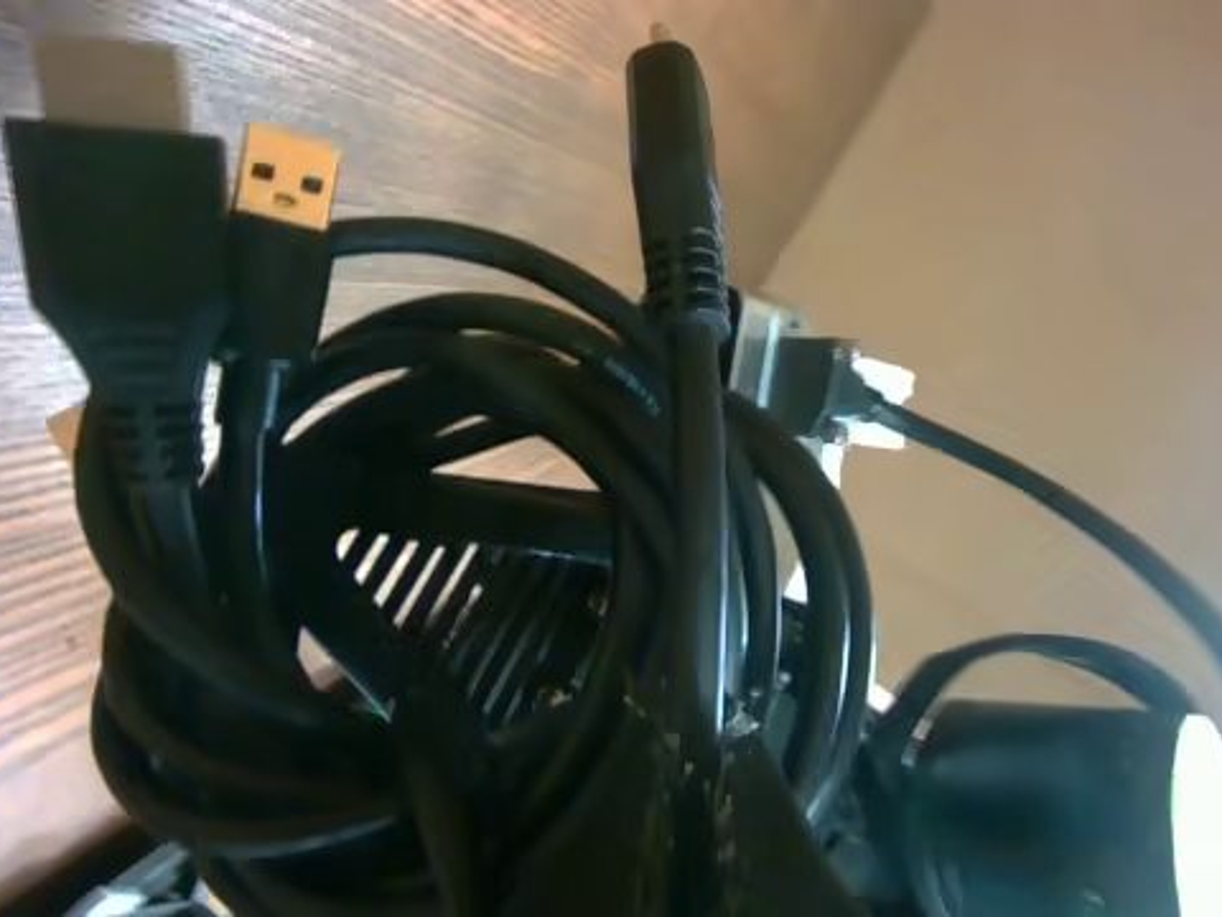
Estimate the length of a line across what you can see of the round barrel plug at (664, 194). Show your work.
Real size ≈ 1.1 cm
Edge pixels: (634, 198), (715, 189)
Size in pixels = √((715 - 634)² + (198 - 189)²) = 81 px
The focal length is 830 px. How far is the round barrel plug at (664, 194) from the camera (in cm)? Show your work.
Depth = focal length × real size / size in pixels = 830 × 1.1 / 81 = 11.3 cm
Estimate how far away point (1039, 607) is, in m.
0.860
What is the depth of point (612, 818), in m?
0.068
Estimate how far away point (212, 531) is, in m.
0.115
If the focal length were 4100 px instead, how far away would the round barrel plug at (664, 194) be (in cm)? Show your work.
Depth = focal length × real size / size in pixels = 4100 × 1.1 / 81 = 55.7 cm
